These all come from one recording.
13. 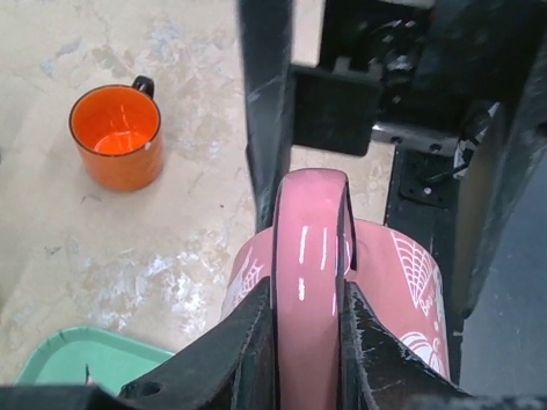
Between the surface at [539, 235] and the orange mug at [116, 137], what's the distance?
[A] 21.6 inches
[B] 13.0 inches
[A] 21.6 inches
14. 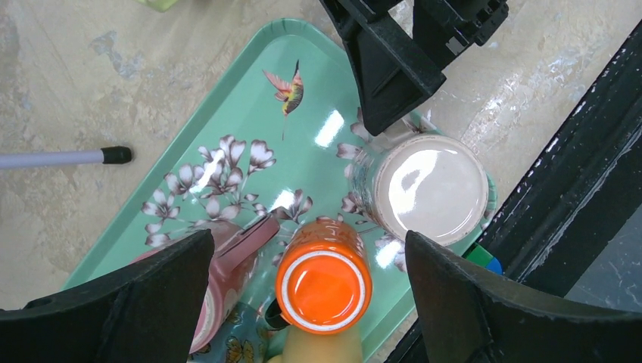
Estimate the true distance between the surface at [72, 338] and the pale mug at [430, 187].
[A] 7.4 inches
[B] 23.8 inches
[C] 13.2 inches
[A] 7.4 inches
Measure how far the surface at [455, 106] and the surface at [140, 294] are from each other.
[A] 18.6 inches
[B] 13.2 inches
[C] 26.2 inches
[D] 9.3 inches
[B] 13.2 inches
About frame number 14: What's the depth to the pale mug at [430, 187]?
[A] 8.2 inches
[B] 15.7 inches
[A] 8.2 inches
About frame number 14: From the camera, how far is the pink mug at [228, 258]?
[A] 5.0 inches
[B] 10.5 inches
[B] 10.5 inches
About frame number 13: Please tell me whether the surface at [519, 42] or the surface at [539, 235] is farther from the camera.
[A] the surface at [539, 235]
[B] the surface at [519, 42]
[A] the surface at [539, 235]
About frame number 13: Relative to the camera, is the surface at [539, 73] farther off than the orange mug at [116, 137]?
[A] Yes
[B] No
[B] No
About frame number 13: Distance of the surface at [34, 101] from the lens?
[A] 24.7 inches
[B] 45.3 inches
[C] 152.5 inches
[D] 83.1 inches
[A] 24.7 inches
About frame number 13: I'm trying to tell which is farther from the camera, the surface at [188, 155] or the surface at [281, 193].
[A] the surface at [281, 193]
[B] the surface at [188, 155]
[B] the surface at [188, 155]
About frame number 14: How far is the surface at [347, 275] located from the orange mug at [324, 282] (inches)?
0.8 inches
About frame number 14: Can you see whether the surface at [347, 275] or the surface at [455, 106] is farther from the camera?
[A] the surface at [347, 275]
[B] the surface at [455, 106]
[B] the surface at [455, 106]
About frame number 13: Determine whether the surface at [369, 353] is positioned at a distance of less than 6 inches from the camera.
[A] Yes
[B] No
[A] Yes
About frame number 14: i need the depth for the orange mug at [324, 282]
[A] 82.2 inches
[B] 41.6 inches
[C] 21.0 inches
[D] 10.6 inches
[D] 10.6 inches
